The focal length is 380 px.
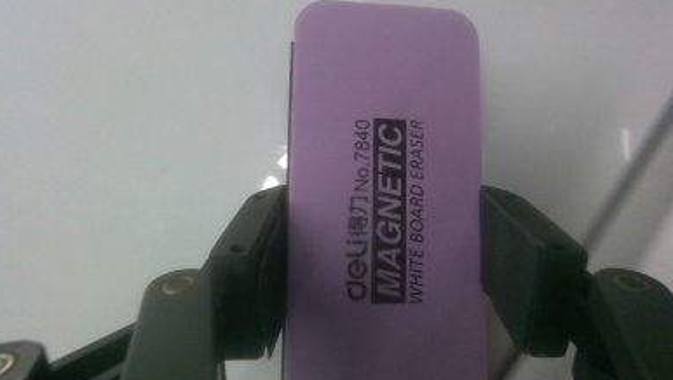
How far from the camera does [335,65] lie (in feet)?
0.293

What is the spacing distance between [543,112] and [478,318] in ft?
0.252

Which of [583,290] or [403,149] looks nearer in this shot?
[583,290]

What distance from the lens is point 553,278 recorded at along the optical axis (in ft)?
0.212

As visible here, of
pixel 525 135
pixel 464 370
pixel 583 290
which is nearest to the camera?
pixel 583 290

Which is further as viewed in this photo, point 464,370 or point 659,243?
point 659,243

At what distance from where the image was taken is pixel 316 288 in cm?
8.4

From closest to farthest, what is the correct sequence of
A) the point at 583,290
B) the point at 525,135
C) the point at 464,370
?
the point at 583,290 → the point at 464,370 → the point at 525,135

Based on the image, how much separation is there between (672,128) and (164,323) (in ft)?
0.609

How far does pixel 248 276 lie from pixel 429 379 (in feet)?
0.156

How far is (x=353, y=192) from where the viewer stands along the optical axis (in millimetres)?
86

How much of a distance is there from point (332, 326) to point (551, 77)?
10.9cm

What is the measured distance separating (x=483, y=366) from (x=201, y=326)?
0.208 feet

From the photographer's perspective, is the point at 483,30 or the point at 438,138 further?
the point at 483,30

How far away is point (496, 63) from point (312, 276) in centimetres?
9.6

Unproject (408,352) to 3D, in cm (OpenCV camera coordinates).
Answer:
(1.6, 3.6, 8.3)

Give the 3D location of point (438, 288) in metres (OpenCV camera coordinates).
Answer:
(0.023, 0.022, 0.085)

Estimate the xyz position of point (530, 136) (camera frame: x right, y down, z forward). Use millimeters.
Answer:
(64, -18, 123)

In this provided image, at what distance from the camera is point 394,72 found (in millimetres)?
90

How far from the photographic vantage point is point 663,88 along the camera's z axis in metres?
0.123

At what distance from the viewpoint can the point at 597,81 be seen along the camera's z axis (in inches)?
4.90

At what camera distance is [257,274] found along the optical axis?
6.9 centimetres

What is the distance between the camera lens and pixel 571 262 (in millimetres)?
63
